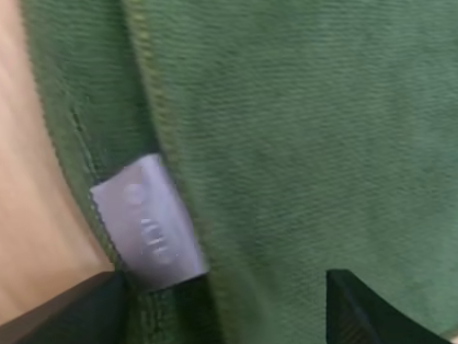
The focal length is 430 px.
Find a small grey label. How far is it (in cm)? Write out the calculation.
Position in the image: (150, 222)
Endpoints: (121, 170), (177, 283)
Apparent size = sqrt((177 - 121)^2 + (283 - 170)^2) = 126 px
Physical size: about 3.6 cm
Depth = focal length * physical size / apparent size = 430 * 3.6 / 126 = 12.3 cm
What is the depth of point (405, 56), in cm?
17.8
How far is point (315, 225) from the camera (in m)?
0.150
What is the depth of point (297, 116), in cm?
15.2
